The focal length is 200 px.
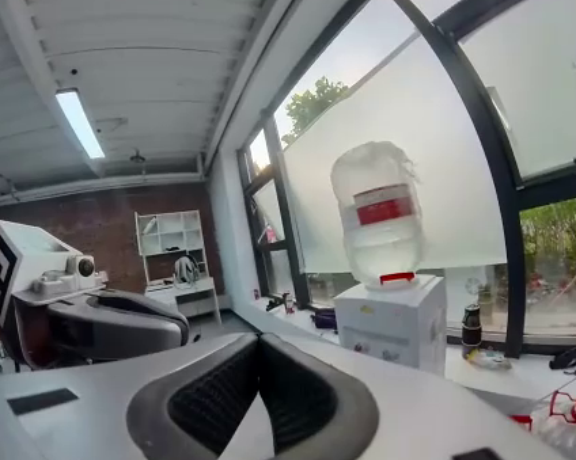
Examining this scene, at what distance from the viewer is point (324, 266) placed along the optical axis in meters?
1.823

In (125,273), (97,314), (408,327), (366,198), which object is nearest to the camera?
(97,314)

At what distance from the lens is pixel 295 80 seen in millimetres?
1742

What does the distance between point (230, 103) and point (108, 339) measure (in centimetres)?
259.8

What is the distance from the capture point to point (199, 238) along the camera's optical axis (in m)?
3.240

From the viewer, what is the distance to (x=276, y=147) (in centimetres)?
218.2

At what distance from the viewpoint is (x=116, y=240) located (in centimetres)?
270.2

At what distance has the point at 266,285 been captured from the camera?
2.783 m

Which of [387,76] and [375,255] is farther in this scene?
[387,76]

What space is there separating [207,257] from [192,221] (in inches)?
26.45

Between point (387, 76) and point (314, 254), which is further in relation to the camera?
point (314, 254)

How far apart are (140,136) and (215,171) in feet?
4.164

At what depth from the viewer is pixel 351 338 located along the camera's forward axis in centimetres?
66.8

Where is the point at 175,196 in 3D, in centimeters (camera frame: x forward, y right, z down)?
(329.1, -197.1, -62.2)

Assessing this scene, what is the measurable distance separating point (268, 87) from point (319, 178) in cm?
114.4

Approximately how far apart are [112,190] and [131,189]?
1.121 feet

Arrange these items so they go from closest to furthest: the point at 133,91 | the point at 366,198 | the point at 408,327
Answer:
the point at 408,327
the point at 366,198
the point at 133,91

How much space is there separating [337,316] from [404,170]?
54.4cm

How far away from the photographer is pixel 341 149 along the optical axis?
1.484 m

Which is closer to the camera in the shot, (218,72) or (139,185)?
(218,72)

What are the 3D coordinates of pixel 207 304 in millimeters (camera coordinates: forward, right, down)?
(3214, -1365, 1290)

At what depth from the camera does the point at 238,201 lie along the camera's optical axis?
2858mm

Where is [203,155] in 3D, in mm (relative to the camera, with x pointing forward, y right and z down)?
(3325, -1469, -1340)
